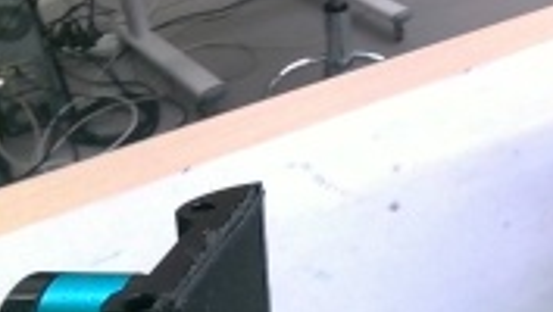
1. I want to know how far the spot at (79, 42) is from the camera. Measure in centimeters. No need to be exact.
Around 193 centimeters
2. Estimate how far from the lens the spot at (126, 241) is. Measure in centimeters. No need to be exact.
Around 36 centimeters
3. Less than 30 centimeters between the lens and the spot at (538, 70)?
Nope
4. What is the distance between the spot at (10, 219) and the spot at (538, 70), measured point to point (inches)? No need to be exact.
Around 13 inches
